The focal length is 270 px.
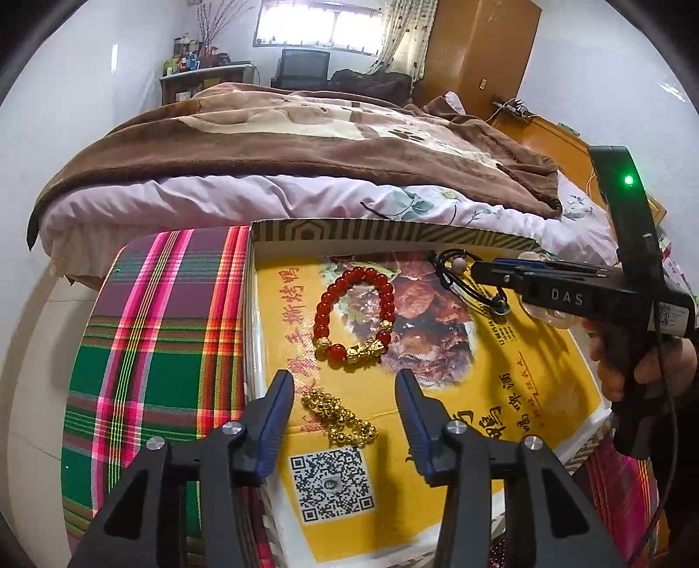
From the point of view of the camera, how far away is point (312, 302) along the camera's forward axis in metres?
0.188

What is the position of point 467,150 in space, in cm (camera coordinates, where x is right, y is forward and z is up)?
(55.3, 99.0, 71.3)

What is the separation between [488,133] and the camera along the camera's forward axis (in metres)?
1.131

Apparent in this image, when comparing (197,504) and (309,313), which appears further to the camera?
(309,313)

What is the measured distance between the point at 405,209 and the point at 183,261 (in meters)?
0.366

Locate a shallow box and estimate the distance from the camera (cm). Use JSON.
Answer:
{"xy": [349, 230], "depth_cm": 21.5}

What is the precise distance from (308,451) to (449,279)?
0.184m

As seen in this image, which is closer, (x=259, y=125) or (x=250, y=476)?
(x=250, y=476)

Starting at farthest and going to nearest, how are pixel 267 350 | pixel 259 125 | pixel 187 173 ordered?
pixel 259 125
pixel 187 173
pixel 267 350

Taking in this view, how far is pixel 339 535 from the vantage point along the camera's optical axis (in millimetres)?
97

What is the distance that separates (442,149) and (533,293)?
89.3cm

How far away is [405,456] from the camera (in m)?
0.129

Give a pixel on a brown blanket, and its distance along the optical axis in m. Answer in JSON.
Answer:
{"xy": [284, 144], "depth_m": 0.501}

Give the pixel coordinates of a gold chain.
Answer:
(341, 417)

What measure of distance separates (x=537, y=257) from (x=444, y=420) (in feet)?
0.714

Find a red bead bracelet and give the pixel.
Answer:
[354,313]

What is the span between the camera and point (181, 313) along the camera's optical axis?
16.5 cm

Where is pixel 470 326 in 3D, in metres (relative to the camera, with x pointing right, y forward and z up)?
(0.099, 0.198, -0.016)

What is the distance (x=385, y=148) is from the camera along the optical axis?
0.612 metres

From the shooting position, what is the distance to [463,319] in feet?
0.663

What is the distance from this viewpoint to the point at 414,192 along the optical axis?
479mm
